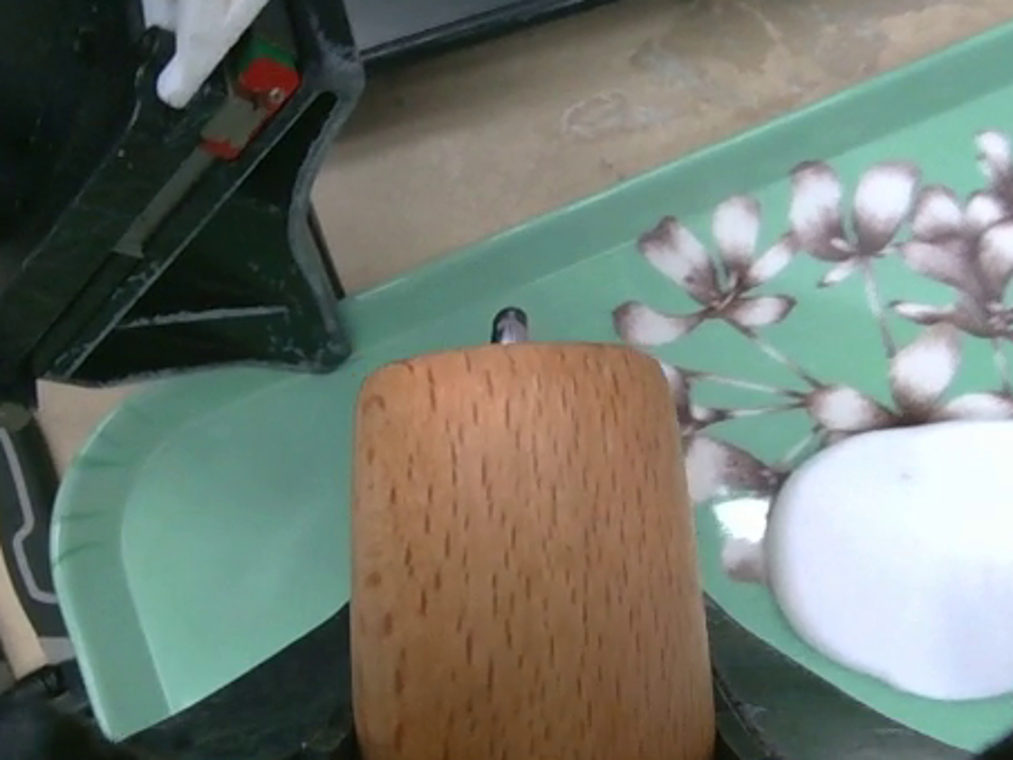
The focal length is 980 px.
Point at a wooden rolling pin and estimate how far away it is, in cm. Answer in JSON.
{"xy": [532, 687], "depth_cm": 7.8}
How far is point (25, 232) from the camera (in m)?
0.16
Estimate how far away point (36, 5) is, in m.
0.14
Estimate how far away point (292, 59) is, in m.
0.14
